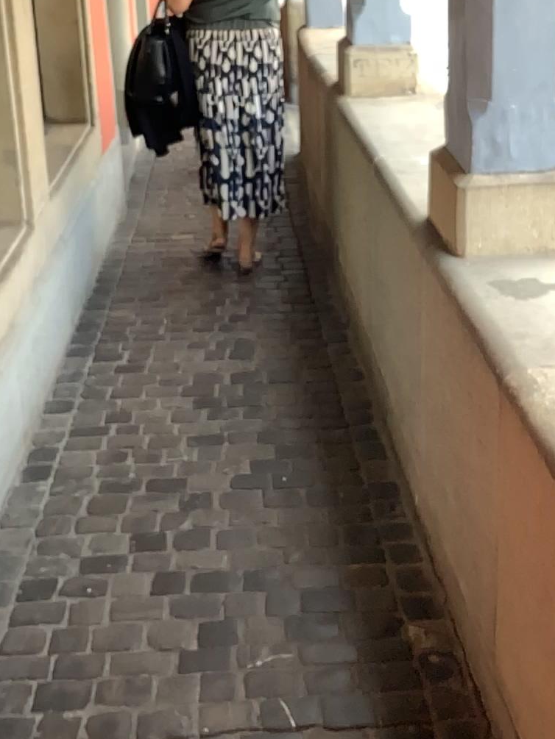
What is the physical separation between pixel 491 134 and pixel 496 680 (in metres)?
1.06

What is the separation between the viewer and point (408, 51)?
4268mm

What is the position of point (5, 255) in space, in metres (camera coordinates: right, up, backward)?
(-0.77, 0.32, -3.37)

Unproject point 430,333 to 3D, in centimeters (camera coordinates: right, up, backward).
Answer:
(32, 8, -248)

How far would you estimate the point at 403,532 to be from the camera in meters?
2.85

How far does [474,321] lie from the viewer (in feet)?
7.05

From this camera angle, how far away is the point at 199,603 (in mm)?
2575

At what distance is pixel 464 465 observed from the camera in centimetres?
224

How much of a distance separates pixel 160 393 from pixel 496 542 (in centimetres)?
167

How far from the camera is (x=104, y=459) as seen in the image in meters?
3.19

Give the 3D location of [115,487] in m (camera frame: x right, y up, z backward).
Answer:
(-0.41, -0.30, -3.05)

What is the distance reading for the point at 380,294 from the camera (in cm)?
324

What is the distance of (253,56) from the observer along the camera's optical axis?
14.4ft

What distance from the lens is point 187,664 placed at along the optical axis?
7.82 ft
